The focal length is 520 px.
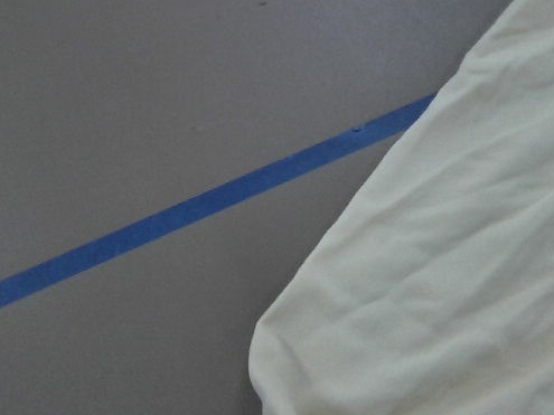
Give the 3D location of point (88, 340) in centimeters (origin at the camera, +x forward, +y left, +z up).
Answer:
(18.8, 6.8, -4.9)

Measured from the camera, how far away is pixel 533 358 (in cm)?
18.2

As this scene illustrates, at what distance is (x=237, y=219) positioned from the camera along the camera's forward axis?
0.204 m

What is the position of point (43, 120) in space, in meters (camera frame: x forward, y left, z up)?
(0.220, 0.100, 0.038)

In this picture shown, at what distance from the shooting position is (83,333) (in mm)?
189

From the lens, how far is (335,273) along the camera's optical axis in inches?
7.53

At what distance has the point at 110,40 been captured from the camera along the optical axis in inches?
9.24

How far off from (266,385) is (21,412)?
0.087m

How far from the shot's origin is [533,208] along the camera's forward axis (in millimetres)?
202

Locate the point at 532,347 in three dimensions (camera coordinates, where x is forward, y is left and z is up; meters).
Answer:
(0.183, -0.088, -0.048)

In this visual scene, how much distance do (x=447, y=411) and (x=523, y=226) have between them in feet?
0.244

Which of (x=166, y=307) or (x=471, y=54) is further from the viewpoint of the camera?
(x=471, y=54)

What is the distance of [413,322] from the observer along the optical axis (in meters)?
0.185

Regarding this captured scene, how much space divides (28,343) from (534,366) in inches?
7.03

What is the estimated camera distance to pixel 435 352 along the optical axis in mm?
181

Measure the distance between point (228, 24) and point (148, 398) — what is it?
6.41 inches

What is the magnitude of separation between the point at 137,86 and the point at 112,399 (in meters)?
0.129

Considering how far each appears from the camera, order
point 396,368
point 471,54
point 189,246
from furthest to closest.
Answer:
point 471,54, point 189,246, point 396,368

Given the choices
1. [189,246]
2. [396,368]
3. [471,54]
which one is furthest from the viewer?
[471,54]

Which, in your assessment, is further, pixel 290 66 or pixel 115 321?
pixel 290 66

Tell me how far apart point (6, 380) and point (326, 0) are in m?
0.207

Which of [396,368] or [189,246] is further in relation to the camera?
[189,246]

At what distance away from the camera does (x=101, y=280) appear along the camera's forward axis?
196mm
